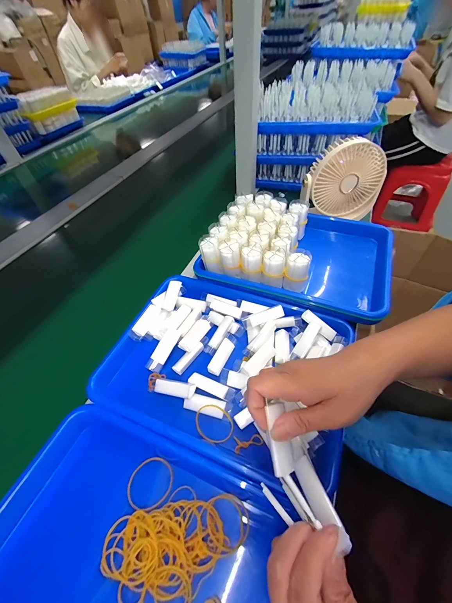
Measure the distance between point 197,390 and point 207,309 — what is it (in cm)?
14.5

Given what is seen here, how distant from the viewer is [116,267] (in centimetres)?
74.4

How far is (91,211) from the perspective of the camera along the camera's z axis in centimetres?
68.1

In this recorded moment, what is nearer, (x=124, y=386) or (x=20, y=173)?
(x=124, y=386)

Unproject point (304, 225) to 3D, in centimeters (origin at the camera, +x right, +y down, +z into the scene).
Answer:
(16.0, -15.6, 52.8)

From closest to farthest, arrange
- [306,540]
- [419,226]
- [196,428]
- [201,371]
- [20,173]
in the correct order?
[306,540], [196,428], [201,371], [20,173], [419,226]

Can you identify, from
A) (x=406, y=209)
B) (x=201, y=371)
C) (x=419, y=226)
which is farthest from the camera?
(x=406, y=209)

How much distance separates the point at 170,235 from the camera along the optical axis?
29.64 inches

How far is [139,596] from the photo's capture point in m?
0.242

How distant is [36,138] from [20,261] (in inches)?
29.16

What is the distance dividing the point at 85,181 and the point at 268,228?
3.845 feet

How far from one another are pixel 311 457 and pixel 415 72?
5.112ft

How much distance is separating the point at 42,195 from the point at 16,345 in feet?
2.613

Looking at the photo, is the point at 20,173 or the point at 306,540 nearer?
the point at 306,540

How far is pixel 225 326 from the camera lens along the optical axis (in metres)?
0.407

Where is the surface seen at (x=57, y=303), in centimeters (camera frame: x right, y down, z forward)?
(-43.4, 0.5, 66.2)

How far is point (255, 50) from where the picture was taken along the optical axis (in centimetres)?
45.7

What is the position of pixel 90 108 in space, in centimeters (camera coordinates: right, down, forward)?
(-66.5, -94.9, 125.9)

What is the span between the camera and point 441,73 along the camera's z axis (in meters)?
1.004

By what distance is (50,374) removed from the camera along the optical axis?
2.025 ft

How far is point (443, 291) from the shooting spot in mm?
718

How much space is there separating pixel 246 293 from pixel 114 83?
1.656 metres
